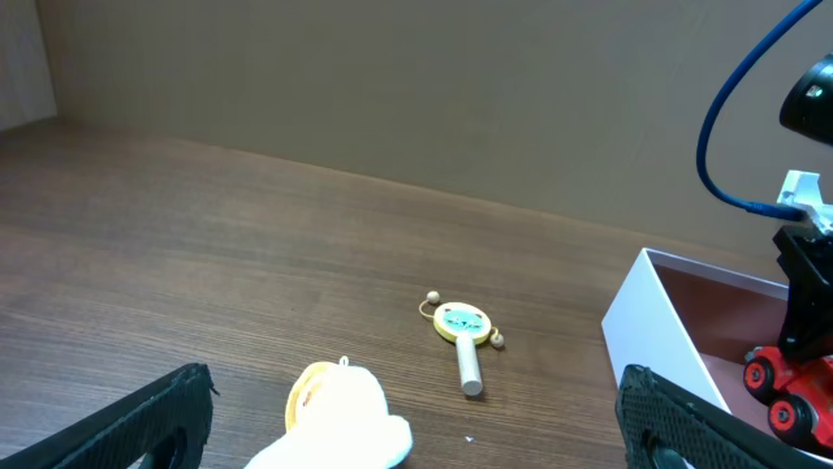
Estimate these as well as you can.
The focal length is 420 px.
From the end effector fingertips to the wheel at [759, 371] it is 0.393 meters.
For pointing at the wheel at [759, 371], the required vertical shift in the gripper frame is down.
